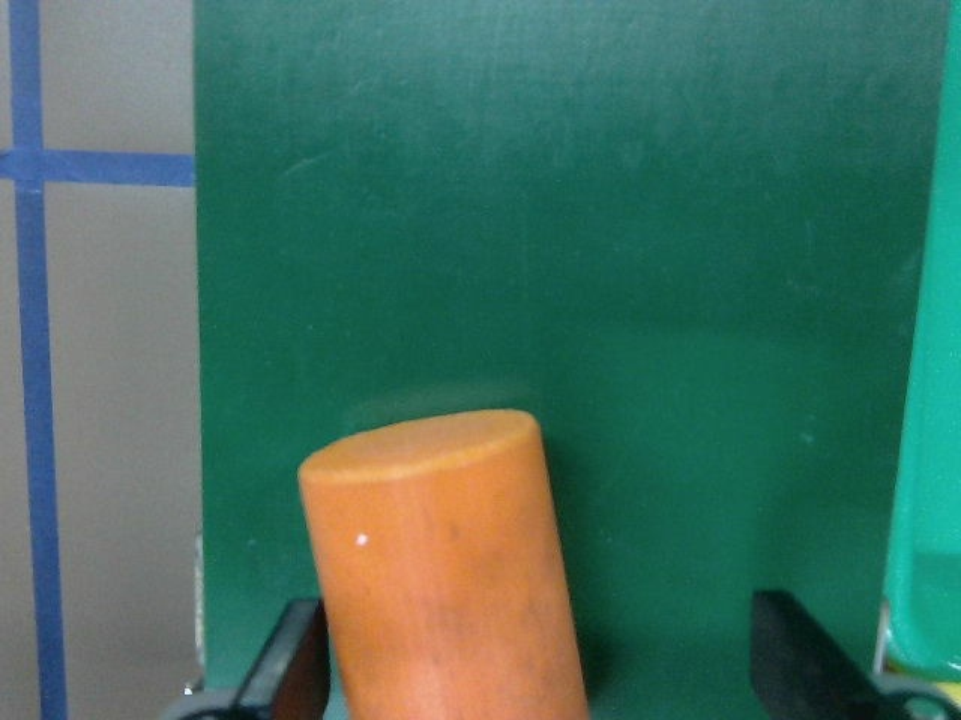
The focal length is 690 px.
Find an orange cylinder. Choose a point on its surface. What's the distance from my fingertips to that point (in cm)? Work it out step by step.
Where the fingertips would meet: at (536, 616), depth ≈ 16.0 cm
Orange cylinder: at (431, 524), depth ≈ 11.7 cm
Forward = object depth − fingertip depth = 11.7 − 16.0 = -4.3 cm
Right of the fingertips ≈ -2.0 cm
Down from the fingertips ≈ -3.2 cm
Distance = √(forward² + right² + down²) = √((-4.3)² + (-2.0)² + (-3.2)²) = 5.7 cm
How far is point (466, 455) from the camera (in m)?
0.119
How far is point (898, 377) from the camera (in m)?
0.142
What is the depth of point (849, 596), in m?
0.148
